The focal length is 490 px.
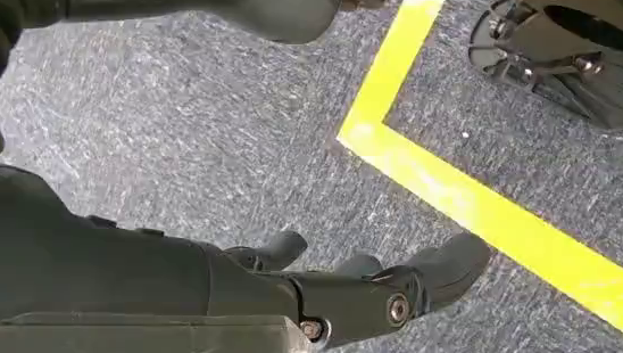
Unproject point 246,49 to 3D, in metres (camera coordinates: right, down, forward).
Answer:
(-0.111, -0.221, 0.880)

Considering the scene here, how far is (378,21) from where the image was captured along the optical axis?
2.346 ft

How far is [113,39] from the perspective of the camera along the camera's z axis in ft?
3.72

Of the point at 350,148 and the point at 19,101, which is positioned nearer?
the point at 350,148

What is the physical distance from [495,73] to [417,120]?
0.386 ft

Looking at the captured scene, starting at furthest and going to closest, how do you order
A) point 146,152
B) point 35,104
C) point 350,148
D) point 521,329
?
1. point 35,104
2. point 146,152
3. point 350,148
4. point 521,329

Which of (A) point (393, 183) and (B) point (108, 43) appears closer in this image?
(A) point (393, 183)

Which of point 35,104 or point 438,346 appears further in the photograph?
point 35,104

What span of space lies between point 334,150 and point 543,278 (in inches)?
13.56

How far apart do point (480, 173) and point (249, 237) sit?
408 mm

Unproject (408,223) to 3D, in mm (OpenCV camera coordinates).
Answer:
(134, 64, 661)

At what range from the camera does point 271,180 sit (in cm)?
82.0

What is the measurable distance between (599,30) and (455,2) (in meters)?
0.45

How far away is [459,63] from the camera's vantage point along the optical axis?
2.076ft

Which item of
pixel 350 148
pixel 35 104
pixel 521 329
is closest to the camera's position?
pixel 521 329

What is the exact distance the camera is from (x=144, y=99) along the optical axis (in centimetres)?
104.9

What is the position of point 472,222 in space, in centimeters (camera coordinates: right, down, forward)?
(20.4, 5.8, 60.6)

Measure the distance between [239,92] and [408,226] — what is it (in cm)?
40.0

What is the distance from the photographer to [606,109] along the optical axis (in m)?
0.51

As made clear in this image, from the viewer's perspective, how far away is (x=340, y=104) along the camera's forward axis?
74.6cm

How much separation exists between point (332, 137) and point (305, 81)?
108 mm

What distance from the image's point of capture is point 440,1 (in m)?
0.66

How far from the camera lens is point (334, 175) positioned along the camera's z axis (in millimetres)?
742
